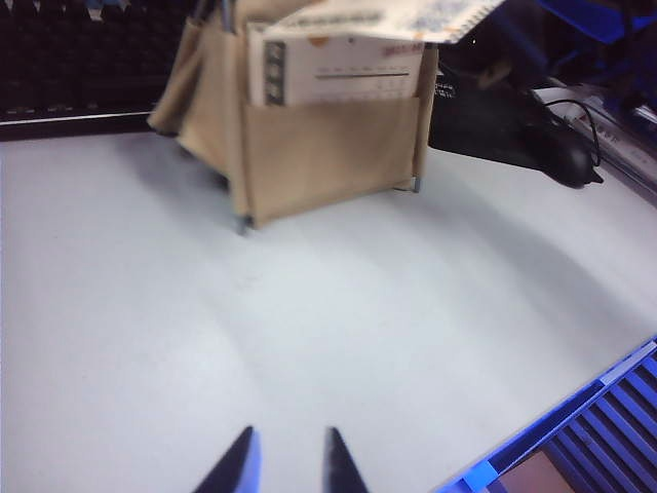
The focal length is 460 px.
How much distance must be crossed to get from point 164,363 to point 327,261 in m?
0.131

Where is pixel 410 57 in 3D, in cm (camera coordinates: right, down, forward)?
(5.5, -14.4, 35.4)

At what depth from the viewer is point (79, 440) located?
0.641 ft

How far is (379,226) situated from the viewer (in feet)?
1.227

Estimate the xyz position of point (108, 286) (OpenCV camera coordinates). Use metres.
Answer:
(-0.126, 0.021, 0.257)

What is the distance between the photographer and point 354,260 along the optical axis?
334 mm

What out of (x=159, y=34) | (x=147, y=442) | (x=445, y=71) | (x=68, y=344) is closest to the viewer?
(x=147, y=442)

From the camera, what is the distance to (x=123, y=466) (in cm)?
19.3

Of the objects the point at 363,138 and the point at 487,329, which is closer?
the point at 487,329

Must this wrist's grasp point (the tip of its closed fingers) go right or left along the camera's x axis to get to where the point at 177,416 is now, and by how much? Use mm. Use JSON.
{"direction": "left", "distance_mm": 64}

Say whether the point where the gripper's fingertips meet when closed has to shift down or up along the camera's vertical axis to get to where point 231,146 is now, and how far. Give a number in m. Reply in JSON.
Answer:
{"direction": "up", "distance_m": 0.102}

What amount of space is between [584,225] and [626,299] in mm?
105

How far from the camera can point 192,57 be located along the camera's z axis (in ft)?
1.014

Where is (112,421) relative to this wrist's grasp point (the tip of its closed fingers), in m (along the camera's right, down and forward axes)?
(-0.089, 0.038, 0.110)

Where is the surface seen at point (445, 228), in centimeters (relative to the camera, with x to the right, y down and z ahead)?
(9.3, -1.7, 40.1)

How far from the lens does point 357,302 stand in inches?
11.94

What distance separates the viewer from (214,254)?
298 millimetres

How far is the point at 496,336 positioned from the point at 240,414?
182 mm

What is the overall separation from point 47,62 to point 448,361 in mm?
352

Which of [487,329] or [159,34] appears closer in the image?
[487,329]

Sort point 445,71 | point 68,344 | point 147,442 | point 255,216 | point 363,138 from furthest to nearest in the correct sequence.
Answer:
point 445,71 > point 363,138 > point 255,216 > point 68,344 > point 147,442

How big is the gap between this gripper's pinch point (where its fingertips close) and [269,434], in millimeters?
137

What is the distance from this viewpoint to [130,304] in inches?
9.91

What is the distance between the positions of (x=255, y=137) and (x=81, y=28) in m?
0.209

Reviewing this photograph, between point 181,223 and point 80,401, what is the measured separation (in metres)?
0.133

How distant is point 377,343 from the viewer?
0.282 meters

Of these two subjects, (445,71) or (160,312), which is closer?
(160,312)
